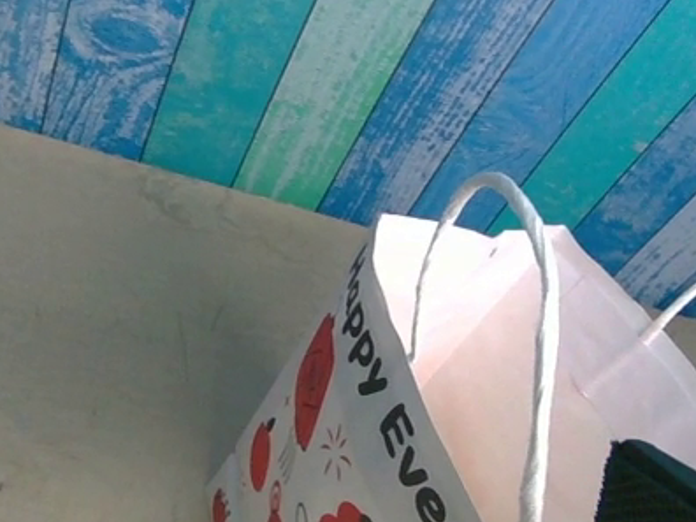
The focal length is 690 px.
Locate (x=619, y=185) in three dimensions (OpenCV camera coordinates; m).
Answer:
(0.287, -0.081, 0.756)

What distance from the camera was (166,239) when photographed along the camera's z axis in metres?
0.58

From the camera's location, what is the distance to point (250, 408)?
1.672ft

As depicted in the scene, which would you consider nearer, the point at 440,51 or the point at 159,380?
the point at 159,380

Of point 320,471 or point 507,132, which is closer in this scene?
point 320,471

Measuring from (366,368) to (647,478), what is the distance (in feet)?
0.55

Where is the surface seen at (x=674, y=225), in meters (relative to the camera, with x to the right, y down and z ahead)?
(0.367, -0.040, 0.809)

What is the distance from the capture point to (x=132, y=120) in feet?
2.04

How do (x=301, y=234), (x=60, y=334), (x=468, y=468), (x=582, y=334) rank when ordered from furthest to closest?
(x=301, y=234) → (x=60, y=334) → (x=468, y=468) → (x=582, y=334)

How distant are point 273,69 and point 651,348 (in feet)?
1.35

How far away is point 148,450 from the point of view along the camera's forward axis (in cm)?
44.9

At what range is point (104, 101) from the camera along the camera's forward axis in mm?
605

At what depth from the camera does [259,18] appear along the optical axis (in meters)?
0.57

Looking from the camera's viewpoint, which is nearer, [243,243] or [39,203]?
[39,203]

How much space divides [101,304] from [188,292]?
7.5cm

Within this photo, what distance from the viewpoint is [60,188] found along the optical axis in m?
0.57

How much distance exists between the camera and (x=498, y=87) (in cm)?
65.2

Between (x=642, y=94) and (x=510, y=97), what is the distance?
0.421 feet

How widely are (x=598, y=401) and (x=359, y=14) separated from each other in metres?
0.39

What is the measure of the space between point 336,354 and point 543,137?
1.623ft

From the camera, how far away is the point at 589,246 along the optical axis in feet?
2.68

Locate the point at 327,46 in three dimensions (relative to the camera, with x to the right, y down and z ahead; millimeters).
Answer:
(-18, -189, 600)

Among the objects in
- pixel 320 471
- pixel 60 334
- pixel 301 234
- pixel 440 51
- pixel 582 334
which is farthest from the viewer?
pixel 301 234
